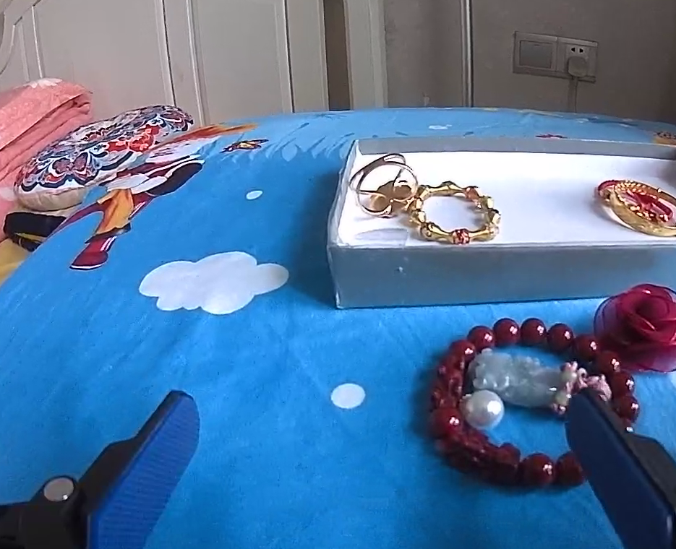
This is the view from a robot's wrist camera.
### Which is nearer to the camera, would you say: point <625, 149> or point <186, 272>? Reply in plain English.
Point <186, 272> is closer.

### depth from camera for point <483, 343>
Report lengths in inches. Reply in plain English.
Point <483, 343> sits about 6.7 inches away.

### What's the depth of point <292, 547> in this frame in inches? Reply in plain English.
The camera is 4.5 inches from point <292, 547>.

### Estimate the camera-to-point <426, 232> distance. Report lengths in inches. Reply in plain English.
About 9.7 inches from the camera.

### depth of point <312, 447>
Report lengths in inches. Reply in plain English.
I'd estimate 5.7 inches.

